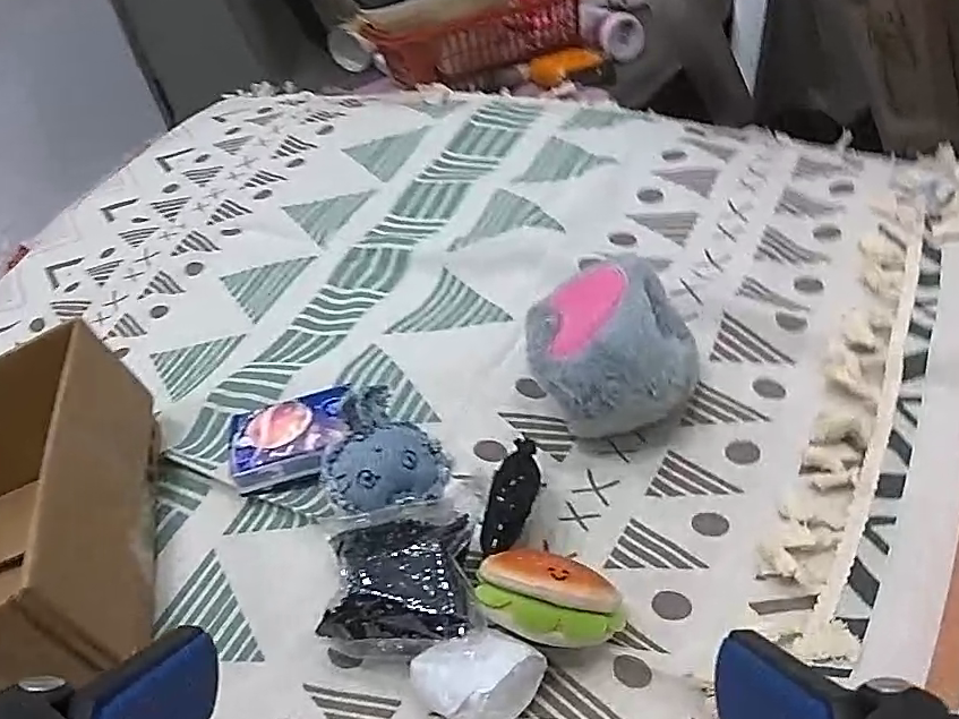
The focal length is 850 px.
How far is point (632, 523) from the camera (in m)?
0.387
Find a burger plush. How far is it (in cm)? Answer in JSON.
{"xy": [544, 598], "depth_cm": 31.8}
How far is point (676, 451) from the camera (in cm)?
40.8
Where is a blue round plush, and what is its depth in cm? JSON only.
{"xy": [380, 465], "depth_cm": 40.4}
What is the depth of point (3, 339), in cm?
65.3
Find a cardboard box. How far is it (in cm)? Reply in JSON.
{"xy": [2, 537], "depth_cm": 47.1}
